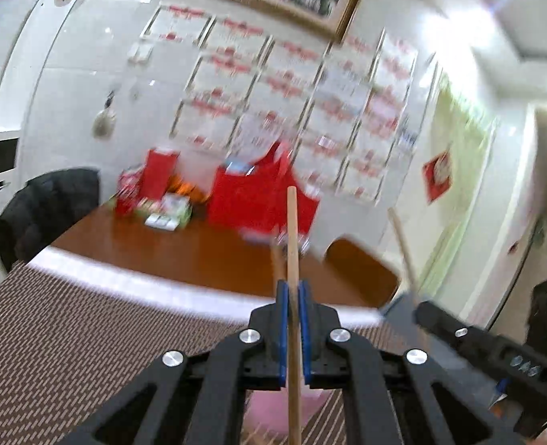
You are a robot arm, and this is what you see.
Operator: Okay, how far behind the chopstick at (x=293, y=246) does the cup at (x=269, y=411) sit?
Robot: Around 0.065 m
Operator: Okay, how far behind the point at (x=86, y=295) does the point at (x=482, y=165) sit?
Robot: Around 1.225 m
Operator: Okay, how far behind the point at (x=379, y=26) does the point at (x=464, y=230) sit?
Robot: Around 0.774 m
Operator: Okay, how far behind the point at (x=134, y=311) does the point at (x=366, y=196) sit?
Robot: Around 0.927 m
Operator: I'd like the distance from the camera to the point at (x=205, y=281).
Robot: Around 0.514 m
Operator: I'm wondering how far the cup at (x=269, y=411) is from the chopstick at (x=293, y=246).
Robot: Around 0.200 m
